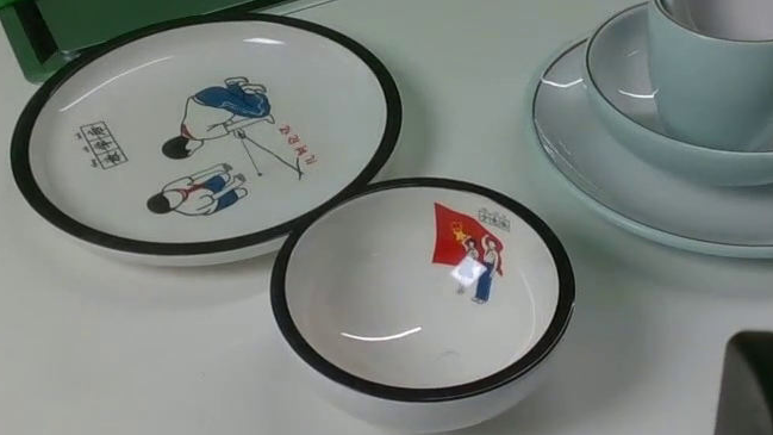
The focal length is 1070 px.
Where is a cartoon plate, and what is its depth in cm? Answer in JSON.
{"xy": [219, 125], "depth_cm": 56.1}
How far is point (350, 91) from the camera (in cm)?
56.9
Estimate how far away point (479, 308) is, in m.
0.448
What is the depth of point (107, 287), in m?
0.484
